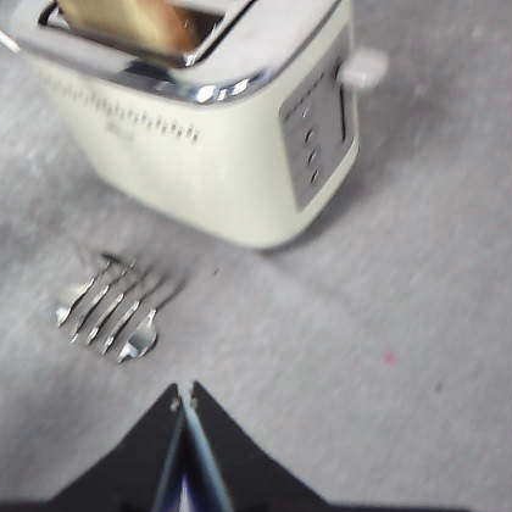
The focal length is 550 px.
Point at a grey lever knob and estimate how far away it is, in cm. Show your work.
Location: (366, 66)
Endpoints: (354, 89), (374, 48)
Apparent size = sqrt((374 - 354)**2 + (89 - 48)**2) = 46 px
Actual size ~ 3.1 cm
Distance from the camera = focal length * actual size / apparent size = 550 * 3.1 / 46 = 37.1 cm
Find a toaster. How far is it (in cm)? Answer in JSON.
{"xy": [228, 134], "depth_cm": 34.6}
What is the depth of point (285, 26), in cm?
32.9
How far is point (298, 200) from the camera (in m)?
0.42
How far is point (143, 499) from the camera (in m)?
0.08
